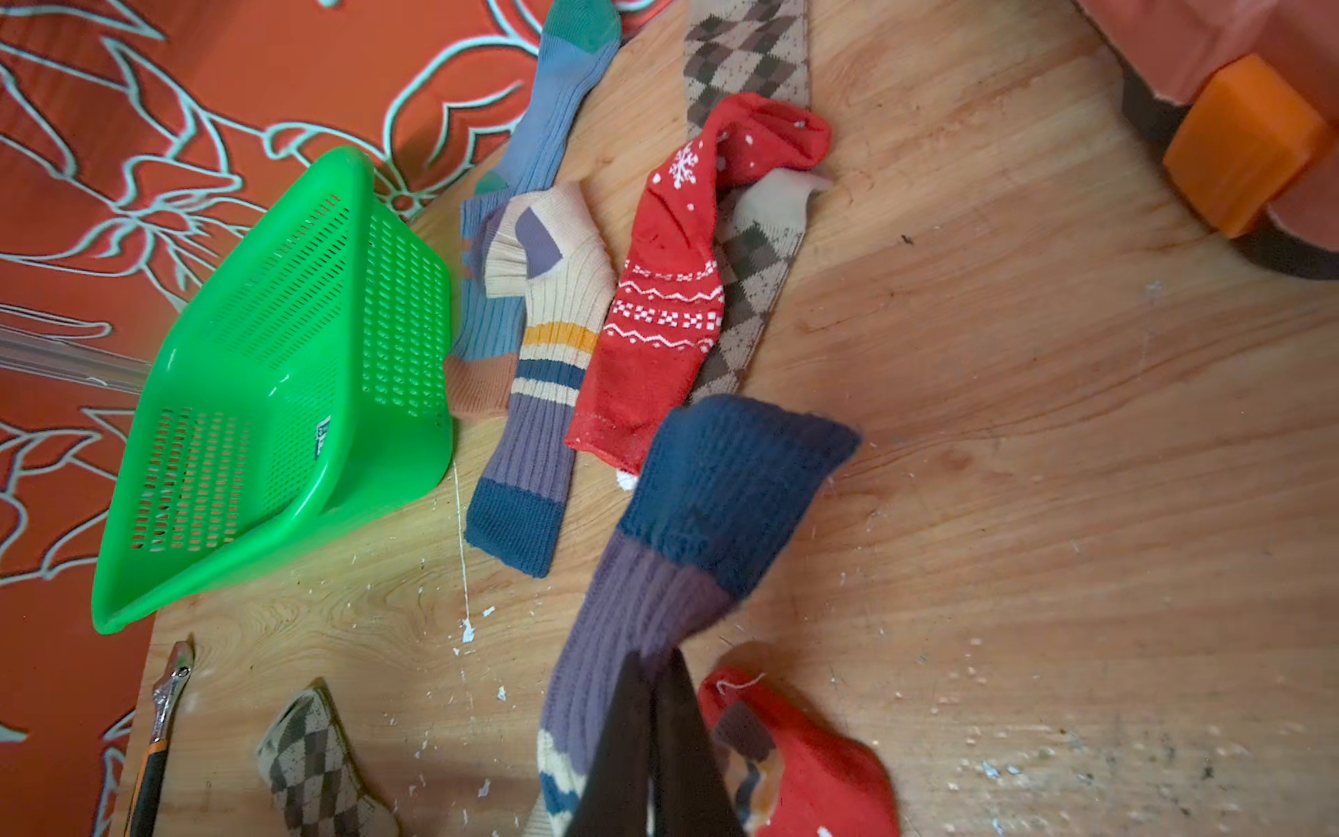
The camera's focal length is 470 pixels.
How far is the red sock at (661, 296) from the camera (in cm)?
24.5
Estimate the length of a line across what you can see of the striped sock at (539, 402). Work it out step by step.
Actual size ≈ 22.6 cm
Edges: (528, 574), (554, 188)
Apparent size = sqrt((554 - 528)^2 + (574 - 188)^2) = 387 px
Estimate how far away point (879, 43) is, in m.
0.245
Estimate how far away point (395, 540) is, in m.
0.358
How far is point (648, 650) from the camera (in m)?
0.083
